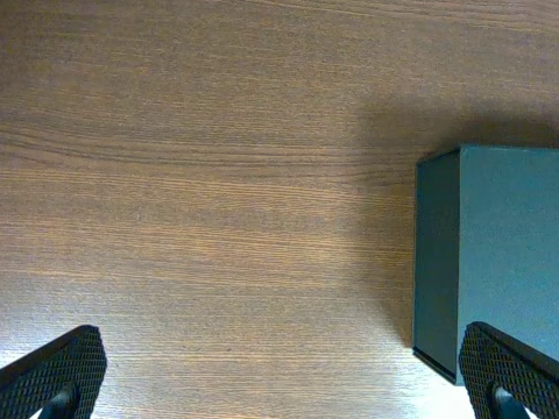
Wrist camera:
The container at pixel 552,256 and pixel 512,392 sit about 27 cm from each other.
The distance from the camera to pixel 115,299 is 35 cm.
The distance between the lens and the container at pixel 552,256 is 29 cm.
